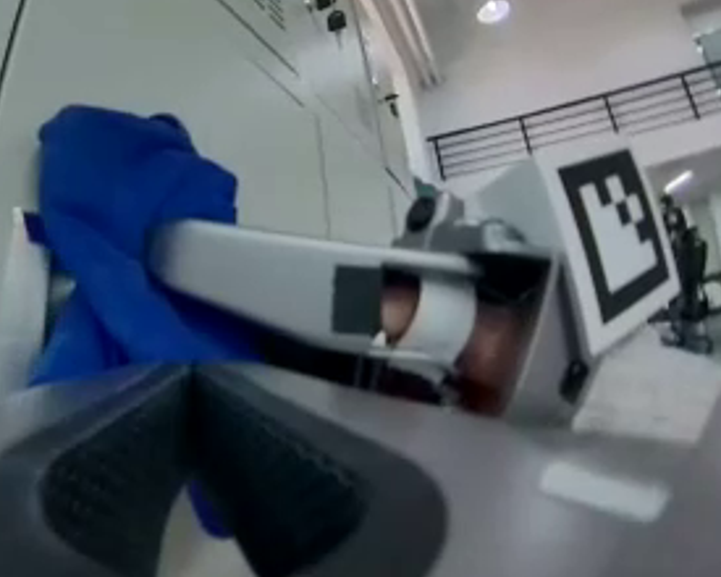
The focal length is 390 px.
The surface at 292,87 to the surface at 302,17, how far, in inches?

5.3

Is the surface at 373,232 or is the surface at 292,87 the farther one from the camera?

surface at 373,232

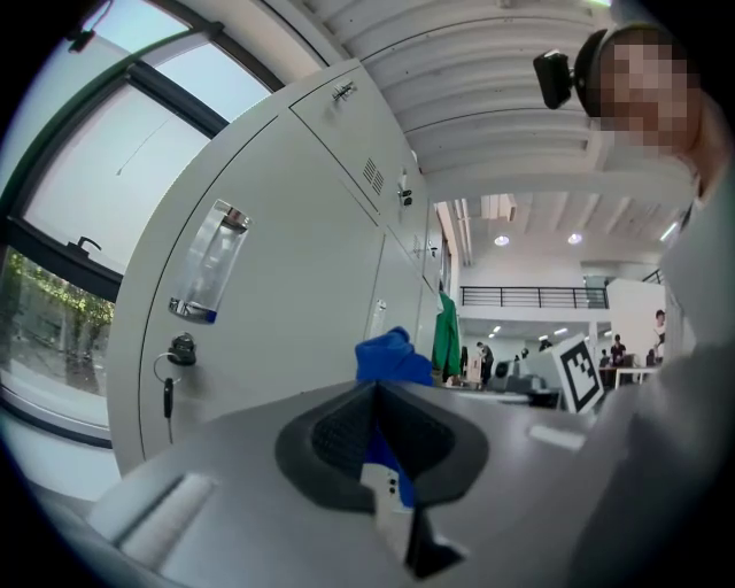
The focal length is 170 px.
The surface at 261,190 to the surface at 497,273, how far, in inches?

253.3

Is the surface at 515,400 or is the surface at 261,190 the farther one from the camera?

surface at 261,190

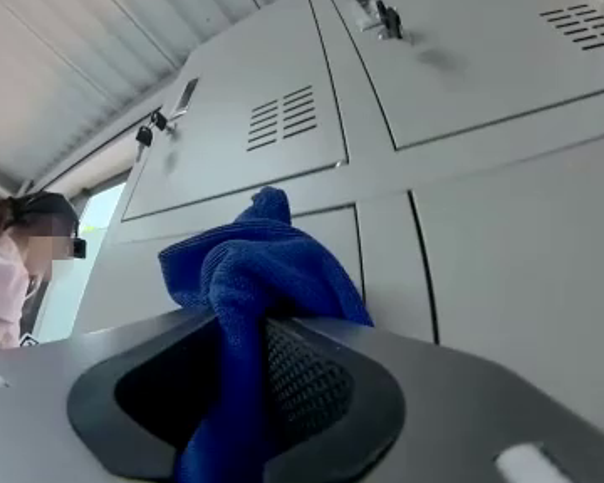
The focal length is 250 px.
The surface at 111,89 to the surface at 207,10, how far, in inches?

42.7

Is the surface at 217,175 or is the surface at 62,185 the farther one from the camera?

surface at 62,185

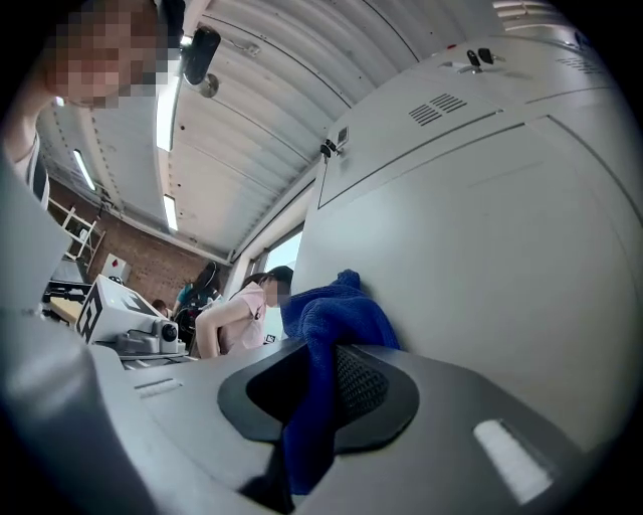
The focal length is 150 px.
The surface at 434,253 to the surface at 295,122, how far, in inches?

70.1

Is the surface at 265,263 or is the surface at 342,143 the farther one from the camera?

surface at 265,263

